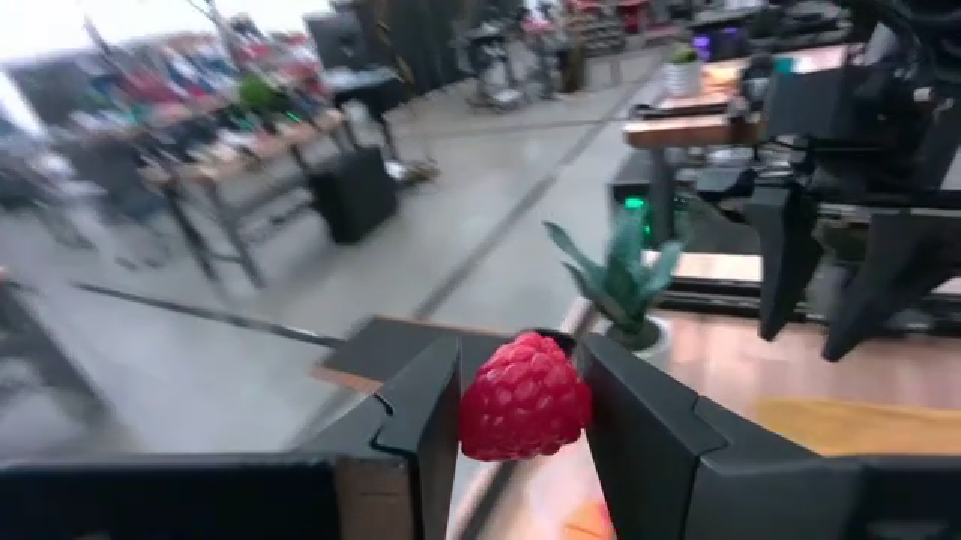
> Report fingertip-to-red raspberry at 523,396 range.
1.8 cm from the fingertips.
